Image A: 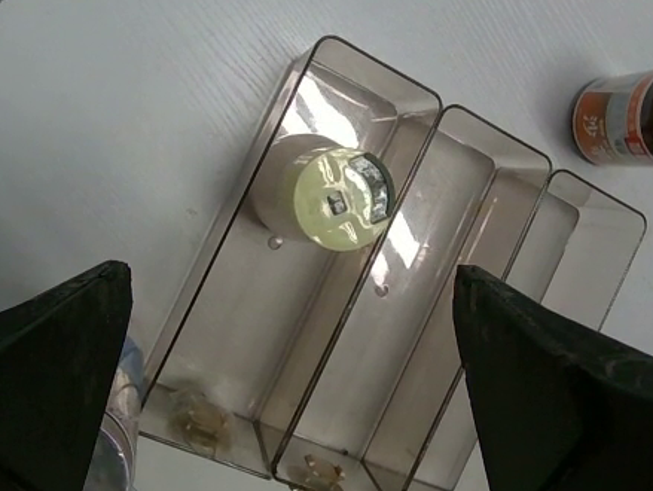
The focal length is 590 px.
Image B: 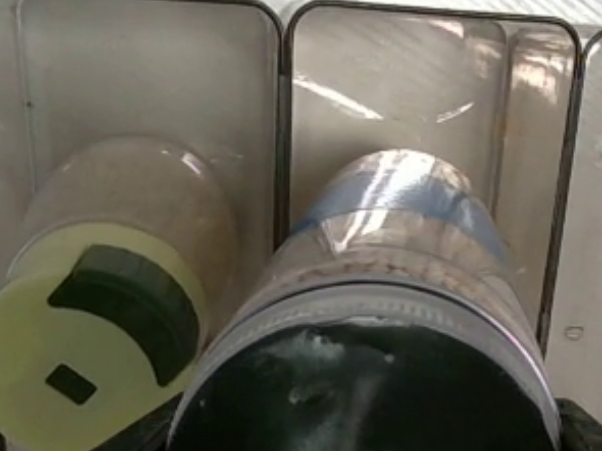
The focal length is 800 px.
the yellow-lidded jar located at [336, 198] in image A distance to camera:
25.6 centimeters
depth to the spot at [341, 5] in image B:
26.4 centimeters
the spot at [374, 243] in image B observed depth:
13.2 centimeters
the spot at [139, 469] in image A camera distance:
36.4 centimeters
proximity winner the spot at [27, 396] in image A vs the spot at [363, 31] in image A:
the spot at [27, 396] in image A
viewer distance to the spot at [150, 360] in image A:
35.2 centimeters
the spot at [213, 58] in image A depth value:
33.8 centimeters
